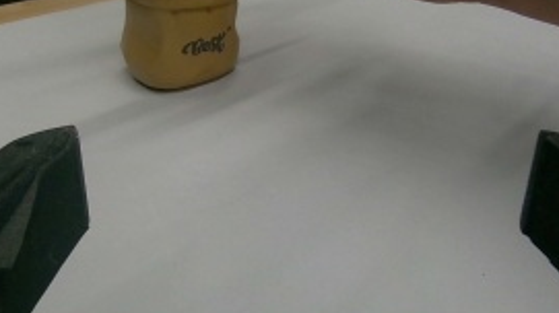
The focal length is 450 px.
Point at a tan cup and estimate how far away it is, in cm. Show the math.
Position in the image: (180, 38)
Edges: (126, 21), (234, 21)
Size in pixels = 234 - 126 = 108 px
Physical size ≈ 7.1 cm
Distance from the camera = focal length · physical size / size in pixels = 450 · 7.1 / 108 = 29.6 cm
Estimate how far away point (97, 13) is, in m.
0.420
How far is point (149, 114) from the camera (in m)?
0.290
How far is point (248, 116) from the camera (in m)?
0.294
